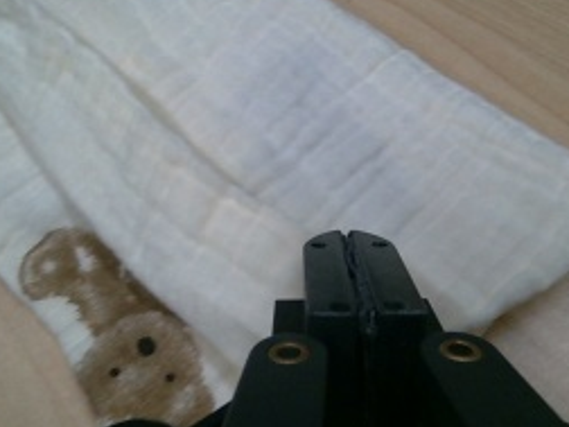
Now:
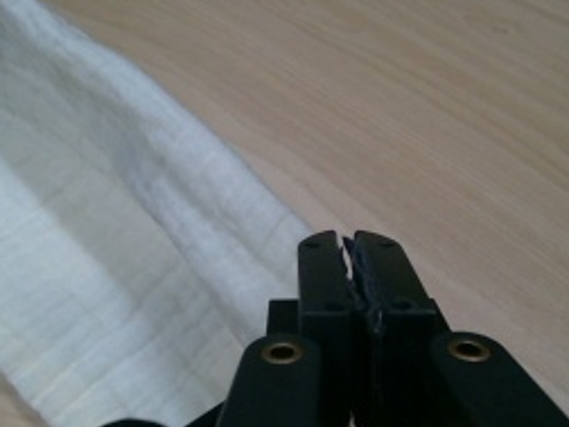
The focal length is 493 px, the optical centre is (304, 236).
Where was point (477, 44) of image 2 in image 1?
out of view
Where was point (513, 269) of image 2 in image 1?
out of view
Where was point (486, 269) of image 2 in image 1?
out of view
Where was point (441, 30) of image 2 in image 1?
out of view
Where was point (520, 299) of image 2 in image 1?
out of view
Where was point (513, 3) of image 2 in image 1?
out of view
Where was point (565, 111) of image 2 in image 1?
out of view
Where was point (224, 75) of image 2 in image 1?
out of view
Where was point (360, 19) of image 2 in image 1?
out of view
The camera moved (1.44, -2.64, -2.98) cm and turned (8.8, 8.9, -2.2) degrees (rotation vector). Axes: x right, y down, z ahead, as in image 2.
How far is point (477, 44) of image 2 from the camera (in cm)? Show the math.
Match in image 1: out of view, so can't triangulate
Depth: about 28.1 cm
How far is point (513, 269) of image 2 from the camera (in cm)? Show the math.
Match in image 1: out of view, so can't triangulate
Depth: about 19.4 cm
